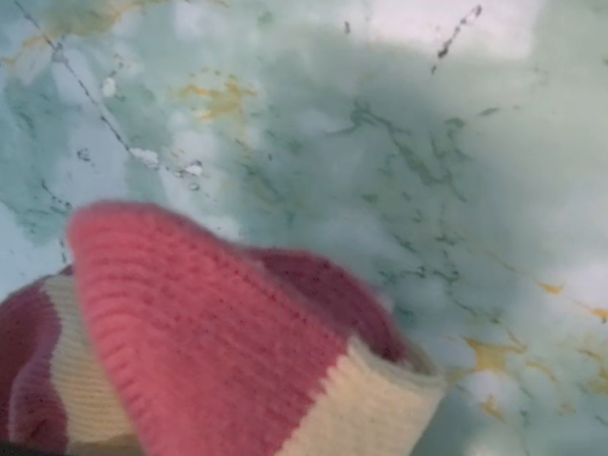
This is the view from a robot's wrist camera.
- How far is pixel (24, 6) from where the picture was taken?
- Roughly 7.1 inches.
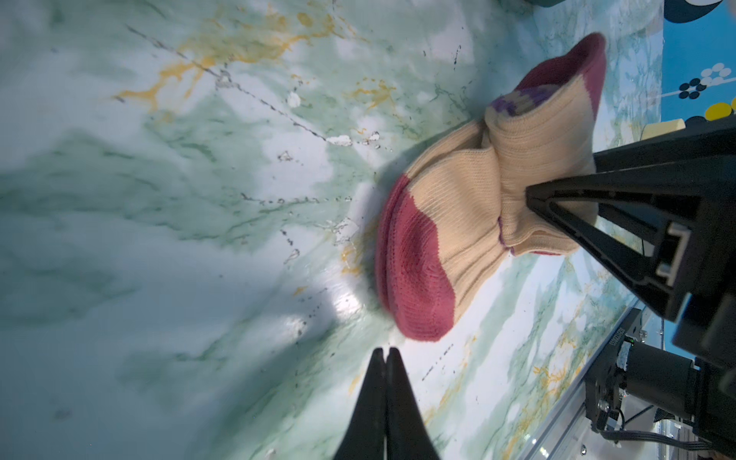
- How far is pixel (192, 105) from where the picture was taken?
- Roughly 3.1 inches.
